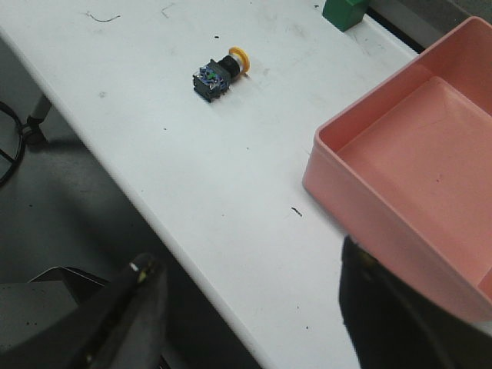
Let me know the depth of the pink bin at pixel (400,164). Measure in mm. about 482 millimeters
Looking at the image, does the pink bin sit to the right of the end effector? Answer yes or no. yes
